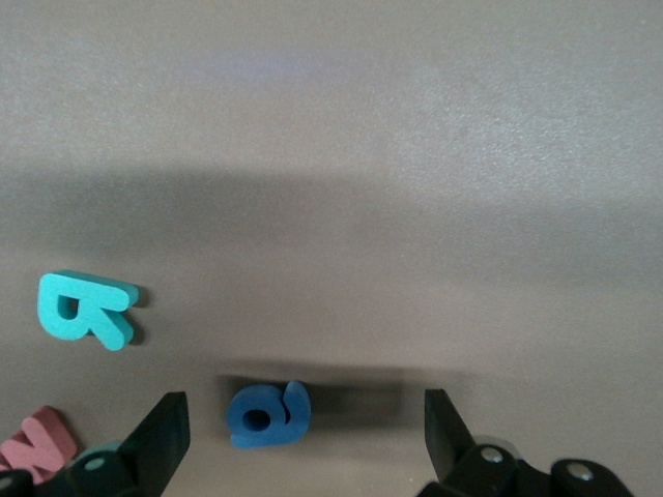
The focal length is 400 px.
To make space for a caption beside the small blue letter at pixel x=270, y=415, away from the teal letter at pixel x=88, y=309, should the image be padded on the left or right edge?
Right

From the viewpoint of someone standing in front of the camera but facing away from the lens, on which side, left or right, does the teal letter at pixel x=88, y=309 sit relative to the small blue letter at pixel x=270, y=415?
Left

